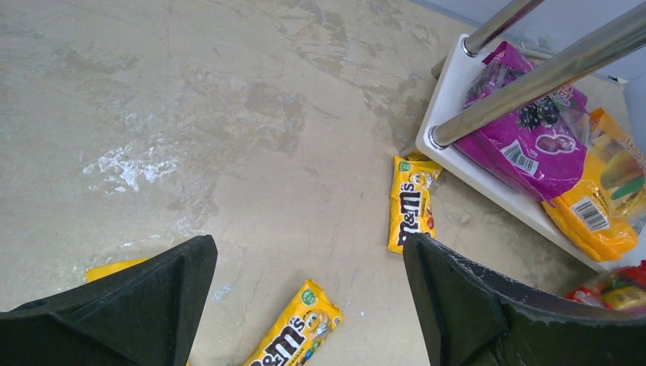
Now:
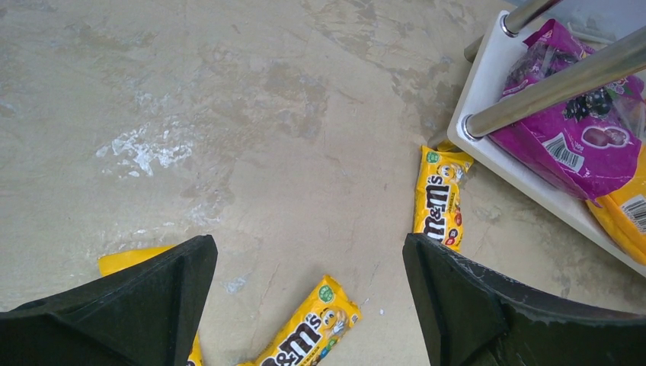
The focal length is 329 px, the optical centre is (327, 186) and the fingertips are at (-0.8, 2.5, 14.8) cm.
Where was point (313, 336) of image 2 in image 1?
[297, 338]
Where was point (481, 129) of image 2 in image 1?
[446, 138]
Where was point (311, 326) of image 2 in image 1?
[295, 329]
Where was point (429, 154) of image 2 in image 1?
[401, 163]
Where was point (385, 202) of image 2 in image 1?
[361, 209]
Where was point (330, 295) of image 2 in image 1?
[312, 298]
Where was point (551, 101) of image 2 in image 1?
[503, 111]
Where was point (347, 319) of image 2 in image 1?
[330, 322]
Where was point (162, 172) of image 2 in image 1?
[148, 187]
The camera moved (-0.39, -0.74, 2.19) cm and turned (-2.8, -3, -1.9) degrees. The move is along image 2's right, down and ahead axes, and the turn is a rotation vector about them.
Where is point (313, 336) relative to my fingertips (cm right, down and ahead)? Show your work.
Match in image 1: (297, 338)
Lens distortion: small
Corrected for the turn = (297, 338) rotated by (2.8, 3, 1.9) degrees = (310, 318)
Disparity in y = 318 − 336 = -18 px
Pixels from centre = 318 − 186 = 132 px
Depth = (focal length × move down − pixels from centre × move ahead) / disparity = (329 × (-0.74) − 132 × 2.19) / (-18) = (-243.46 − 289.08) / (-18) = -532.54 / (-18) = 29.6 cm
Right of the camera = (x − centre x) × depth / focal length = (313 − 327) × 29.6 / 329 = -1.3 cm
Down from the camera = (y − centre y) × depth / focal length = (336 − 186) × 29.6 / 329 = 13.5 cm
From the fingertips = (right, down, depth) − fingertips = (-1.3, 13.5, 29.6) − (-0.8, 2.5, 14.8) = (-0.5, 11.0, 14.8) cm
Between the fingers? no
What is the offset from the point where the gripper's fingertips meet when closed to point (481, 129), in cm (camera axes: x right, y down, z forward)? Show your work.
Match in image 1: (446, 138)
Lens distortion: small, but the shift is too small to rely on once the turn is undone
Estimated depth ≈ 33.2 cm
Right of the camera ≈ 15.7 cm
Down from the camera ≈ -5.8 cm
From the fingertips = (right, down, depth) − fingertips = (15.7, -5.8, 33.2) − (-0.8, 2.5, 14.8) = (16.5, -8.3, 18.4) cm
Between the fingers? no
